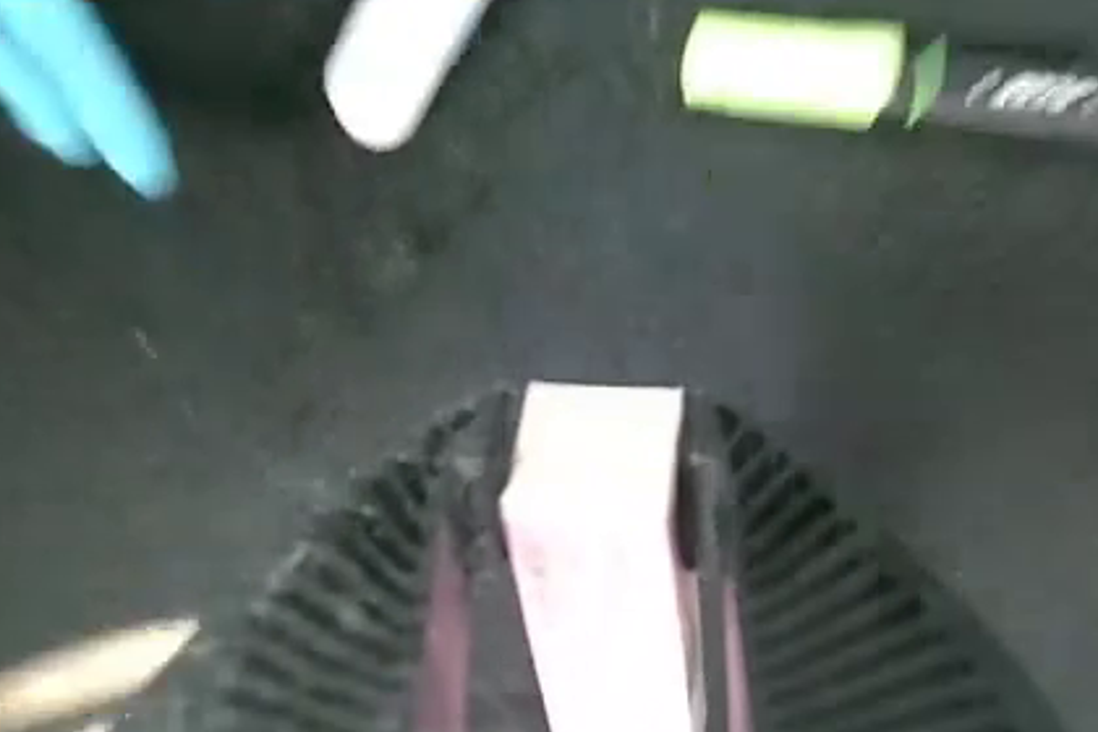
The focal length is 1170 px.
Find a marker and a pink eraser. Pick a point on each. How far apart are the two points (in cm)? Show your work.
Marker: pixel (853, 74), depth ≈ 14.8 cm
Pink eraser: pixel (607, 597), depth ≈ 12.7 cm
Offset across the image ≈ 6.7 cm
Depth offset = 14.8 - 12.7 = 2.1 cm
Distance = √(offset across the image² + depth offset²) = √(6.7² + 2.1²) = 7.0 cm
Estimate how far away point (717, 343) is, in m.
0.173
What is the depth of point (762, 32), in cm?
14.9
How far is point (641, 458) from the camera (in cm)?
12.5
